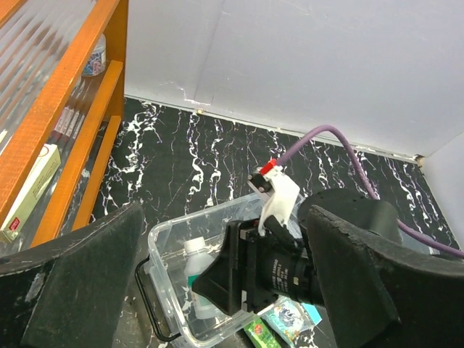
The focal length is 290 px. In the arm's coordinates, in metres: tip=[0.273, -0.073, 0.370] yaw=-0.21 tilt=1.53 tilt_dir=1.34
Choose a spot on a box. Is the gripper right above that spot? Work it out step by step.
Box: pixel (47, 163)
Spot straight below the gripper: (147, 326)
Error right in the picture ≈ -0.154 m
Error up in the picture ≈ 0.127 m
Picture right, in the arm's axes = (cos(yaw), sin(yaw)) = (cos(-0.21), sin(-0.21)) = (0.978, -0.208)
Picture up, in the arm's axes = (-sin(yaw), cos(yaw)) = (0.208, 0.978)
Move = error right × picture right + error up × picture up = -0.154 × (0.978, -0.208) + 0.127 × (0.208, 0.978) = (-0.124, 0.156) m
Goal = tip + move = (0.273, -0.073) + (-0.124, 0.156) = (0.149, 0.083) m
Distance to move = √((-0.124)² + 0.156²) = 0.199 m
Lined up (within 0.02 m)? 0.199 ≥ 0.02, so no
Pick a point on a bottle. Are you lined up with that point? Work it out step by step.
Bottle: pixel (199, 260)
Spot straight below the gripper: (147, 326)
Error right in the picture ≈ 0.043 m
Error up in the picture ≈ 0.063 m
Picture right, in the arm's axes = (cos(yaw), sin(yaw)) = (cos(-0.21), sin(-0.21)) = (0.978, -0.208)
Picture up, in the arm's axes = (-sin(yaw), cos(yaw)) = (0.208, 0.978)
Move = error right × picture right + error up × picture up = 0.043 × (0.978, -0.208) + 0.063 × (0.208, 0.978) = (0.055, 0.053) m
Goal = tip + move = (0.273, -0.073) + (0.055, 0.053) = (0.328, -0.020) m
Distance to move = √(0.055² + 0.053²) = 0.076 m
Lined up (within 0.02 m)? 0.076 ≥ 0.02, so no
